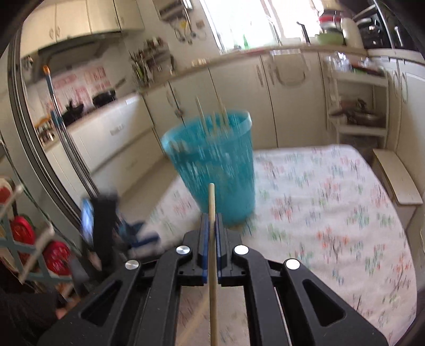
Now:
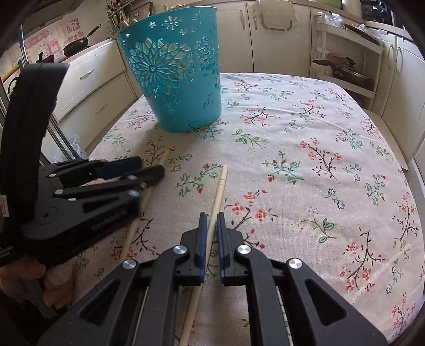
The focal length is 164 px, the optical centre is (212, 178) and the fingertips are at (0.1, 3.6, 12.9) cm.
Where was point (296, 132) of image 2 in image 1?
[315, 223]
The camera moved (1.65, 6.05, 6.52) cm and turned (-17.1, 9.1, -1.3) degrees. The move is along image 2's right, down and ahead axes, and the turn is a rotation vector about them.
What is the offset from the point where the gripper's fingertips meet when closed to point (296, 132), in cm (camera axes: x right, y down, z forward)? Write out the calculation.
In image 1: (315, 223)
Lens distortion: too large to triangulate
Depth ≈ 17.9 cm
Right of the camera ≈ 10.5 cm
Down from the camera ≈ -5.7 cm
From the fingertips = (right, down, depth) - fingertips = (10.5, -5.7, 17.9) - (0.1, 3.6, 12.9) = (10.4, -9.3, 5.0) cm
Between the fingers? no
